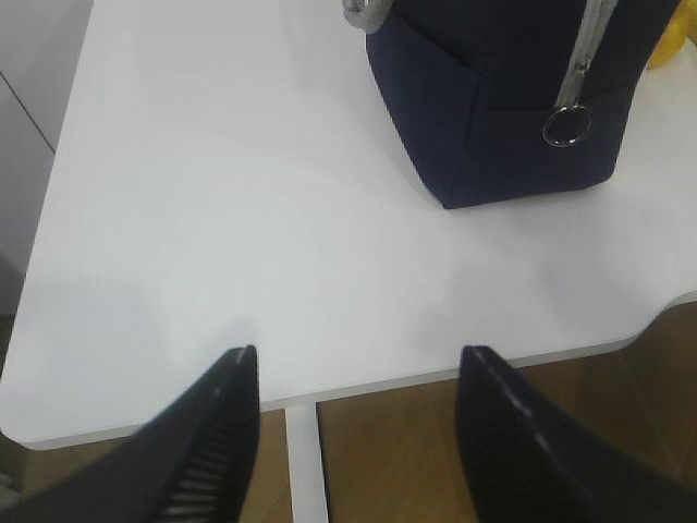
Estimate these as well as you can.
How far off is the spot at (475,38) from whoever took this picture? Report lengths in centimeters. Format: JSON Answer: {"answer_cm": 34.8}
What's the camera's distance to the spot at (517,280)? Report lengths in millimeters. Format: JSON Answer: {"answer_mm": 427}
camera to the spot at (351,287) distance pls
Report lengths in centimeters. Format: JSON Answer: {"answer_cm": 42.6}
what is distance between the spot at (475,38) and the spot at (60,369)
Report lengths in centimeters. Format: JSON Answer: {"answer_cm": 36.8}
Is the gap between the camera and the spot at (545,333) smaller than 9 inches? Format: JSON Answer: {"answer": false}
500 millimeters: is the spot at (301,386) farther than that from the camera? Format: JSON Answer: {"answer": false}
